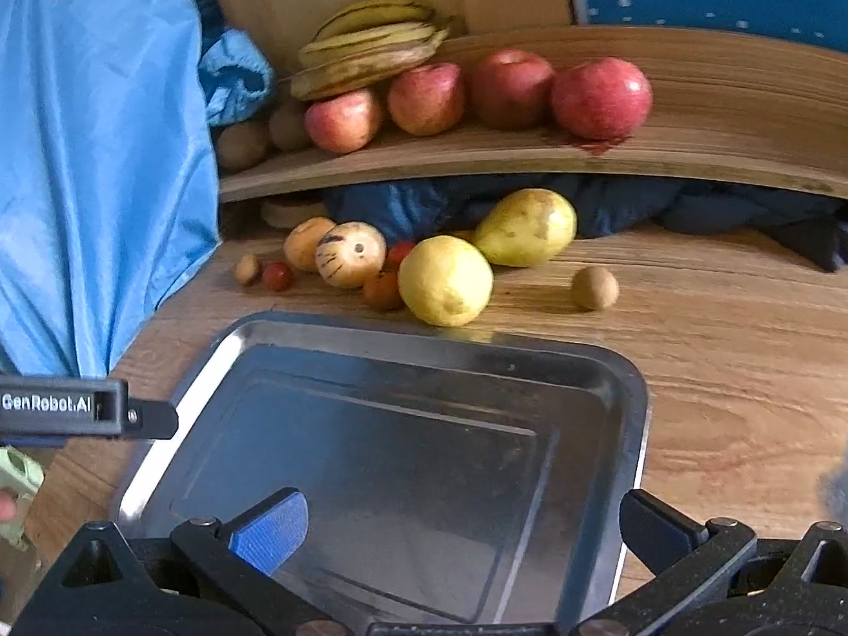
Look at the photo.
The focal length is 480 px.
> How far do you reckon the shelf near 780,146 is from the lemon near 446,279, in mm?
About 251 millimeters.
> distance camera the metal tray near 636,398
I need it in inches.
About 8.8 inches.
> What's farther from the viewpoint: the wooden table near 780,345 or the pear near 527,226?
The pear.
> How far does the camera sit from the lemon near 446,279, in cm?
About 26.6 centimeters.
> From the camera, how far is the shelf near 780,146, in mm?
About 252 millimeters.
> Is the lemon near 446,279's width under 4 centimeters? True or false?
False.
